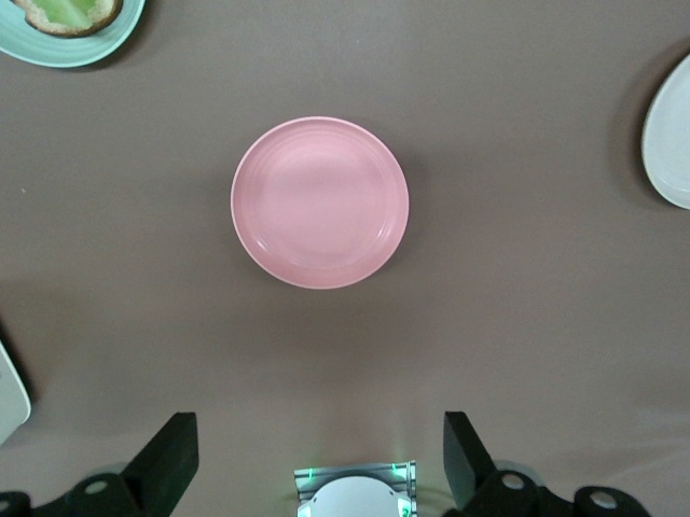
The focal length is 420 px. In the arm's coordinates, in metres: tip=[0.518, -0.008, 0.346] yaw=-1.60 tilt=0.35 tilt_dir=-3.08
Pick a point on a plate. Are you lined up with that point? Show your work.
Plate: at (319, 201)
Where the gripper would land: (328, 189)
Offset right in the picture ≈ -0.012 m
Offset up in the picture ≈ -0.014 m
Picture right, in the arm's axes = (cos(yaw), sin(yaw)) = (cos(-1.60), sin(-1.60)) = (-0.029, -1.000)
Picture up, in the arm's axes = (-sin(yaw), cos(yaw)) = (1.000, -0.029)
Move = offset right × picture right + offset up × picture up = -0.012 × (-0.029, -1.000) + (-0.014) × (1.000, -0.029) = (-0.014, 0.012) m
New position = tip + move = (0.518, -0.008) + (-0.014, 0.012) = (0.504, 0.004) m
Length of the move = √((-0.014)² + 0.012²) = 0.018 m
Lined up (within 0.02 m)? 0.018 < 0.02, so yes
